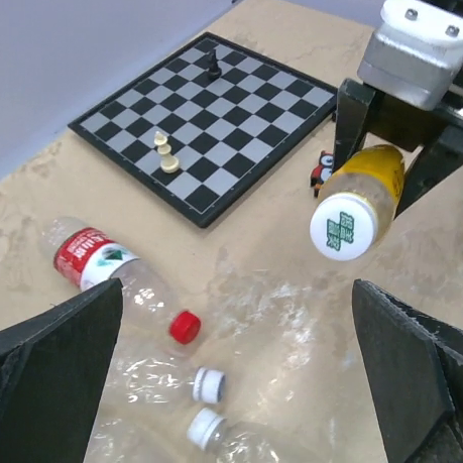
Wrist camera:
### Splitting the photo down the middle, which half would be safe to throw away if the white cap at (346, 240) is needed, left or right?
left

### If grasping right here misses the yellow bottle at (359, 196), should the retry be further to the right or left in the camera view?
right

